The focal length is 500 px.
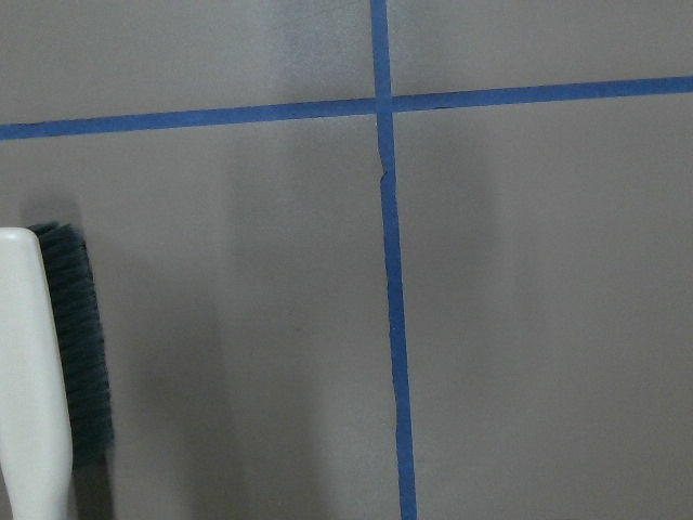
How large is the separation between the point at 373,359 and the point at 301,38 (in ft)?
0.68

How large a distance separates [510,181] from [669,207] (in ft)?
0.33

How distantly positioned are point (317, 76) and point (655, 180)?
0.22 m

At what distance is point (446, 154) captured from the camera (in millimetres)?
314

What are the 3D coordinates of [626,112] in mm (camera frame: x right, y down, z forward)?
(173, -91, 311)

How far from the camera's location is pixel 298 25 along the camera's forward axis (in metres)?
0.32

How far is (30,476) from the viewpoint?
0.884ft

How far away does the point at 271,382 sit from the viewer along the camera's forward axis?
1.042ft

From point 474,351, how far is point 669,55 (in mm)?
221

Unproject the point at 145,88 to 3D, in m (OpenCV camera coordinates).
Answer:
(-0.129, -0.109, 0.319)

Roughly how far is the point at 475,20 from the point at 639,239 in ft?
0.56

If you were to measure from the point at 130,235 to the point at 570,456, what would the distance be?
0.31 m

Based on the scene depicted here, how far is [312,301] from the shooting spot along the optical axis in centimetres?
31.7

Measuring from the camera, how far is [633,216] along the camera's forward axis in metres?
0.31

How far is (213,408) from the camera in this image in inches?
12.54

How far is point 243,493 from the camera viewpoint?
31.7 cm

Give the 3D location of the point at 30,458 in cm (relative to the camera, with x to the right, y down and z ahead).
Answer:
(-17.2, 10.8, 27.0)

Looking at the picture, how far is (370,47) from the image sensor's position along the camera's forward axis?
1.035 feet
